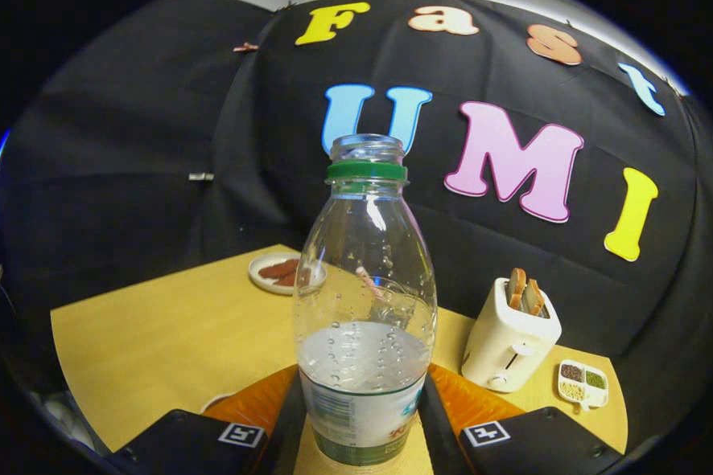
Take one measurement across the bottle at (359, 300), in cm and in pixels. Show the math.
Real size ~ 5.5 cm
Edges: (294, 300), (435, 300)
Apparent size = 435 - 294 = 141 px
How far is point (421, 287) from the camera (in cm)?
9.5
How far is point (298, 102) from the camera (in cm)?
73.9
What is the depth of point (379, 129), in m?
0.665
